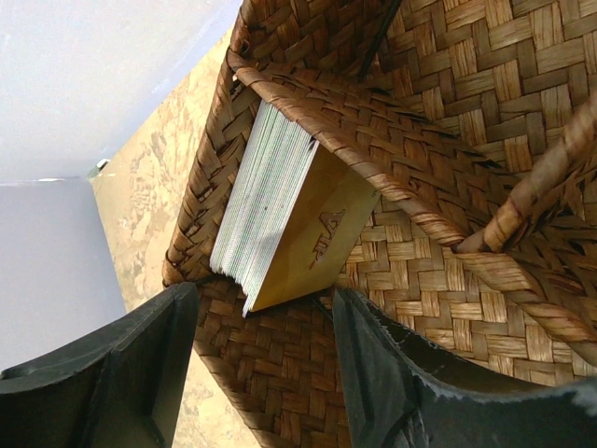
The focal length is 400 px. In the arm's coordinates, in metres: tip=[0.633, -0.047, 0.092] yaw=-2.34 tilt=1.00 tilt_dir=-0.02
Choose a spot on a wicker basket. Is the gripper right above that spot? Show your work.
Wicker basket: at (481, 84)
Where the gripper would land: (370, 260)
Gap right in the picture ≈ 0.046 m
Gap up in the picture ≈ 0.076 m
Picture right, in the arm's axes = (cos(yaw), sin(yaw)) = (cos(-2.34), sin(-2.34)) = (-0.696, -0.718)
Picture up, in the arm's axes = (-sin(yaw), cos(yaw)) = (0.718, -0.696)
Move = gap right * picture right + gap up * picture up = 0.046 * (-0.696, -0.718) + 0.076 * (0.718, -0.696) = (0.023, -0.086) m
Goal = tip + move = (0.633, -0.047) + (0.023, -0.086) = (0.656, -0.133) m
Distance to move = sqrt(0.023^2 + (-0.086)^2) = 0.089 m
Lined up (within 0.02 m)? 0.089 >= 0.02, so no
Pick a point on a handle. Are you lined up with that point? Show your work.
Handle: at (594, 122)
Where the gripper would land: (370, 260)
Gap right in the picture ≈ 0.093 m
Gap up in the picture ≈ 0.056 m
Picture right, in the arm's axes = (cos(yaw), sin(yaw)) = (cos(-2.34), sin(-2.34)) = (-0.696, -0.718)
Picture up, in the arm's axes = (-sin(yaw), cos(yaw)) = (0.718, -0.696)
Move = gap right * picture right + gap up * picture up = 0.093 * (-0.696, -0.718) + 0.056 * (0.718, -0.696) = (-0.025, -0.106) m
Goal = tip + move = (0.633, -0.047) + (-0.025, -0.106) = (0.608, -0.153) m
Distance to move = sqrt((-0.025)^2 + (-0.106)^2) = 0.109 m
Lined up (within 0.02 m)? 0.109 >= 0.02, so no
